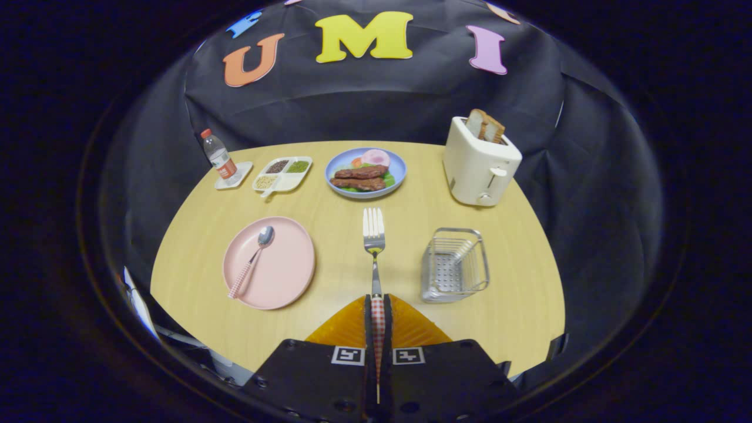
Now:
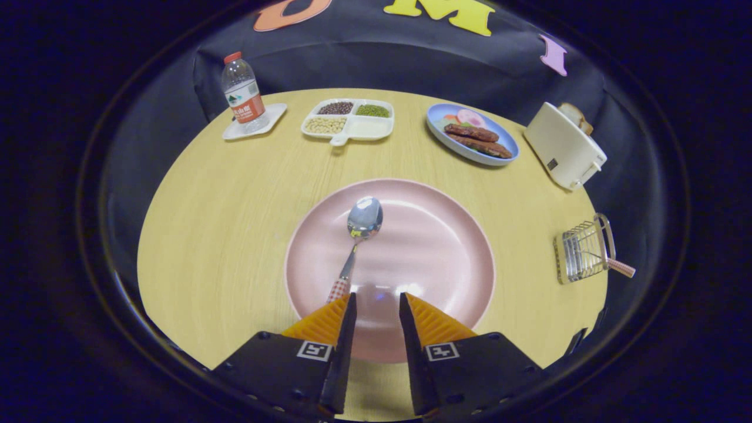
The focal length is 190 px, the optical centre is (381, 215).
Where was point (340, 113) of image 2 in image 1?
[277, 171]
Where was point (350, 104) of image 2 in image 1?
[286, 162]
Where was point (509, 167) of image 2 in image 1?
[392, 196]
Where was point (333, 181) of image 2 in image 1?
[260, 218]
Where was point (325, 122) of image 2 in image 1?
[266, 179]
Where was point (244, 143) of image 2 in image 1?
[225, 193]
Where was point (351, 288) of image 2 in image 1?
[250, 271]
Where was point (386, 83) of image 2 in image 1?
[330, 132]
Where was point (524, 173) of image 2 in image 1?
[414, 199]
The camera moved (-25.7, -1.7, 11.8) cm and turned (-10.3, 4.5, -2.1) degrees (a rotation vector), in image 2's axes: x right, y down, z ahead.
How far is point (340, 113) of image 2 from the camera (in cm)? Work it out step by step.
Match in image 1: (277, 171)
Lens distortion: too large to triangulate
Depth by eye ≈ 30.4 cm
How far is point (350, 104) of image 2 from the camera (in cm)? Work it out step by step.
Match in image 1: (286, 162)
Lens distortion: too large to triangulate
Depth by eye ≈ 33.0 cm
